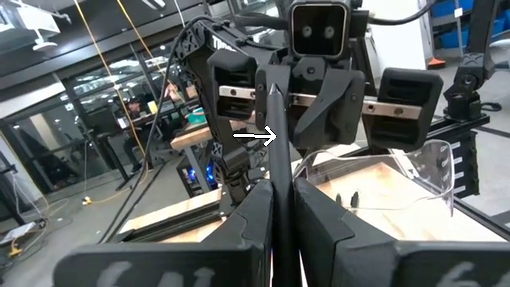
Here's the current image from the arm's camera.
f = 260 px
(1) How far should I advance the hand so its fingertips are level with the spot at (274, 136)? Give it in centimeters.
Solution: ~1.8 centimetres
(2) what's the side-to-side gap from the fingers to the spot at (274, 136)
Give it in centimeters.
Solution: left: 0.2 centimetres
